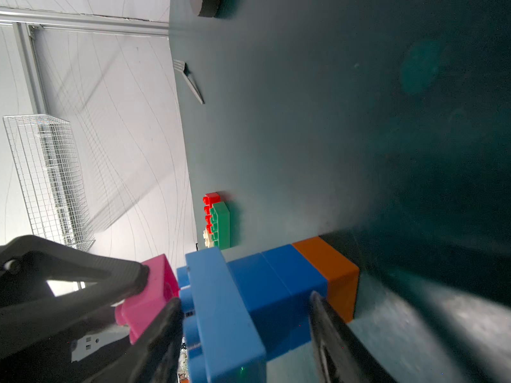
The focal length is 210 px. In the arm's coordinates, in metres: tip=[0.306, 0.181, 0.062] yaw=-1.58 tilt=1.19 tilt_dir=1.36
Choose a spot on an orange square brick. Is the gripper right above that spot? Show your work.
Orange square brick: at (334, 269)
Spot straight below the gripper: (338, 279)
Offset right in the picture ≈ 0.006 m
Offset up in the picture ≈ 0.013 m
Picture right, in the arm's axes = (cos(yaw), sin(yaw)) = (cos(-1.58), sin(-1.58)) = (-0.009, -1.000)
Picture up, in the arm's axes = (-sin(yaw), cos(yaw)) = (1.000, -0.009)
Move = offset right · picture right + offset up · picture up = 0.006 · (-0.009, -1.000) + 0.013 · (1.000, -0.009) = (0.013, -0.006) m
Goal = tip + move = (0.306, 0.181) + (0.013, -0.006) = (0.319, 0.175) m
Length of the move = √(0.013² + (-0.006)²) = 0.014 m
Lined up (within 0.02 m)? 0.014 < 0.02, so yes
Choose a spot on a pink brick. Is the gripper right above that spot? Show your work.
Pink brick: at (155, 288)
Spot straight below the gripper: (338, 279)
Offset right in the picture ≈ -0.024 m
Offset up in the picture ≈ 0.004 m
Picture right, in the arm's axes = (cos(yaw), sin(yaw)) = (cos(-1.58), sin(-1.58)) = (-0.009, -1.000)
Picture up, in the arm's axes = (-sin(yaw), cos(yaw)) = (1.000, -0.009)
Move = offset right · picture right + offset up · picture up = -0.024 · (-0.009, -1.000) + 0.004 · (1.000, -0.009) = (0.004, 0.024) m
Goal = tip + move = (0.306, 0.181) + (0.004, 0.024) = (0.310, 0.205) m
Length of the move = √(0.004² + 0.024²) = 0.024 m
Lined up (within 0.02 m)? 0.024 ≥ 0.02, so no
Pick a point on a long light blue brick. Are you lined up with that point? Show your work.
Long light blue brick: at (219, 298)
Spot straight below the gripper: (338, 279)
Offset right in the picture ≈ 0.005 m (measured in the arm's xy plane; from this camera angle, the point appears left of the landing spot)
Offset up in the picture ≈ 0.014 m (measured in the arm's xy plane; from this camera angle, the point appears below the landing spot)
Picture right, in the arm's axes = (cos(yaw), sin(yaw)) = (cos(-1.58), sin(-1.58)) = (-0.009, -1.000)
Picture up, in the arm's axes = (-sin(yaw), cos(yaw)) = (1.000, -0.009)
Move = offset right · picture right + offset up · picture up = 0.005 · (-0.009, -1.000) + 0.014 · (1.000, -0.009) = (0.014, -0.005) m
Goal = tip + move = (0.306, 0.181) + (0.014, -0.005) = (0.320, 0.176) m
Length of the move = √(0.014² + (-0.005)²) = 0.015 m
Lined up (within 0.02 m)? 0.015 < 0.02, so yes
